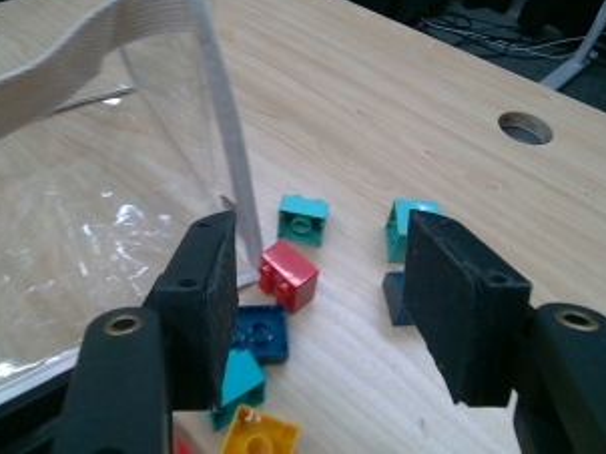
[request] Is the teal block at pixel 304,211's width under 1 cm?
[reply] no
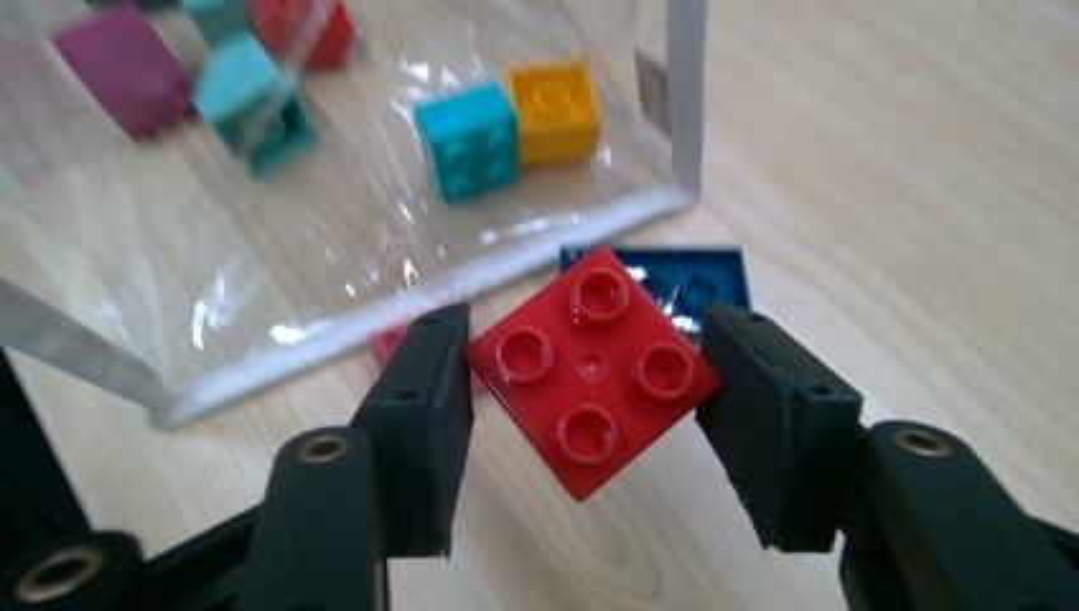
[request] Is the glossy turquoise studded brick at pixel 466,120's width under 1.5 cm?
[reply] no
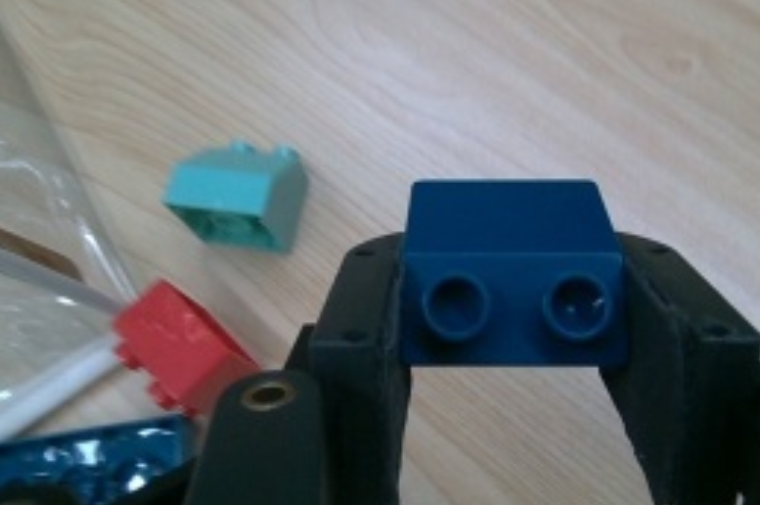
[request] Is the blue block at pixel 509,253's width under 2 cm?
[reply] no
